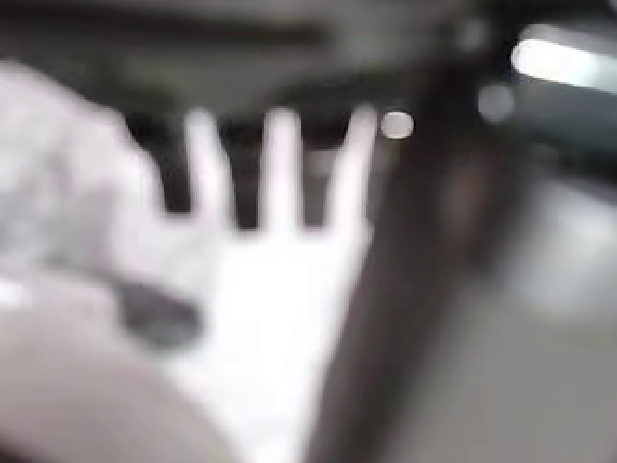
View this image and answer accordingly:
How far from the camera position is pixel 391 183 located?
0.222ft

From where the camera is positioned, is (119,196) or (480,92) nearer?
(480,92)

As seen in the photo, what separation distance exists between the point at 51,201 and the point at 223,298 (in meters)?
0.192

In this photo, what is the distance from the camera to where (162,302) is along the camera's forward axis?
55.4 centimetres

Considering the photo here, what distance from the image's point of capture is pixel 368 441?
68 mm

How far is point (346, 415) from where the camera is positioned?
0.072m

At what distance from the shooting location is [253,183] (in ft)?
0.490

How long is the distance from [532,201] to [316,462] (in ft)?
0.164

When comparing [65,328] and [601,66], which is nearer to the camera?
[601,66]

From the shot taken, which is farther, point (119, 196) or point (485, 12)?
point (119, 196)

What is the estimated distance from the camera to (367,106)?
81mm

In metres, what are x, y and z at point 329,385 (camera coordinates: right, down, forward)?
(0.003, 0.022, 0.078)

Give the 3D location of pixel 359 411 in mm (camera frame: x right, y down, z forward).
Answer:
(6, 23, 69)

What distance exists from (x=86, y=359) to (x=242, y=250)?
49.1 cm

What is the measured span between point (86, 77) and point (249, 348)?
1.768 feet

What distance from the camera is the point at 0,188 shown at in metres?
0.524

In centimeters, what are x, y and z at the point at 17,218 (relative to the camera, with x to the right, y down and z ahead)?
(-27.4, -1.2, 52.6)

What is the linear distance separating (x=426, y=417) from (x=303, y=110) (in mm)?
46

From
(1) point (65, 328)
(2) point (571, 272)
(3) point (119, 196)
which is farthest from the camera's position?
(3) point (119, 196)

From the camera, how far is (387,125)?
8.2 centimetres

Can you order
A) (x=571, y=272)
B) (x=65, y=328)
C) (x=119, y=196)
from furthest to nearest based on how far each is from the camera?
(x=119, y=196) > (x=65, y=328) > (x=571, y=272)

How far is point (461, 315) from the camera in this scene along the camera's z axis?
0.055 m
